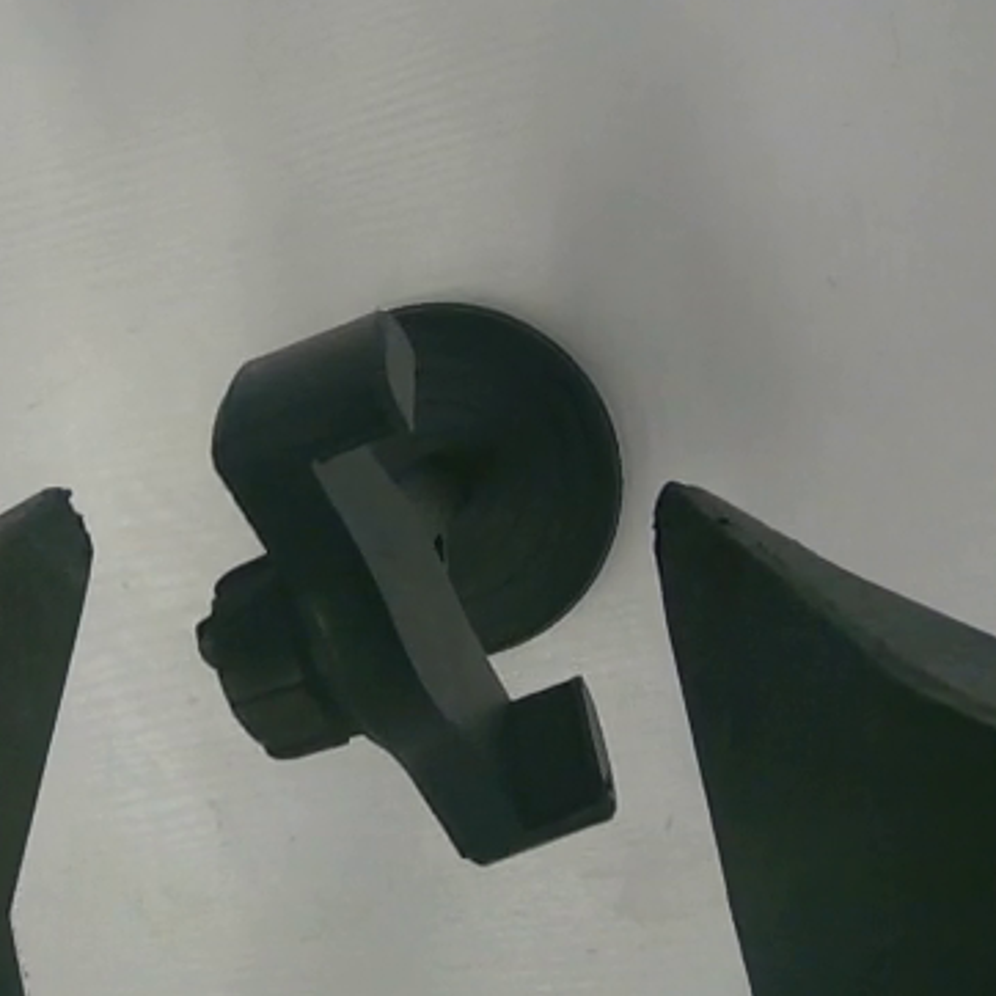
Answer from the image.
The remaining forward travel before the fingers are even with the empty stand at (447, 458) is 4.5in.
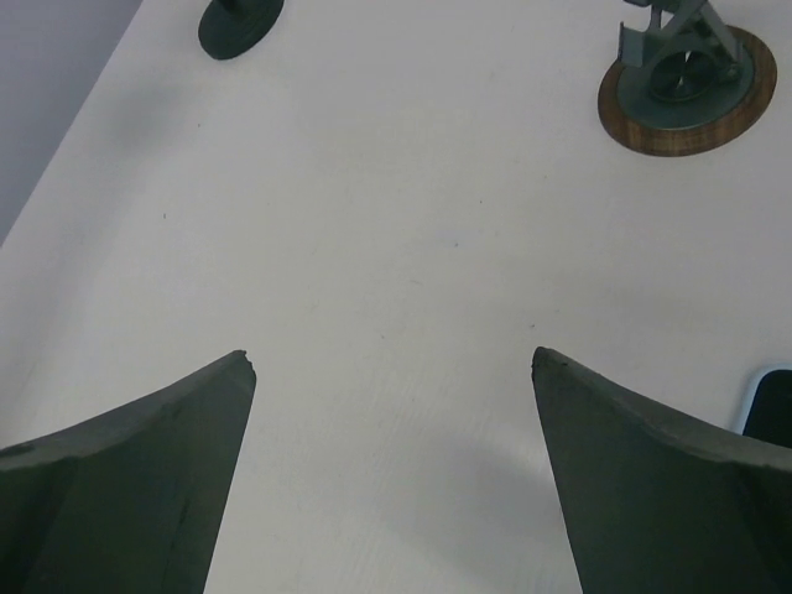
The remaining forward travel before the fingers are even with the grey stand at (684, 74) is 8.0in.
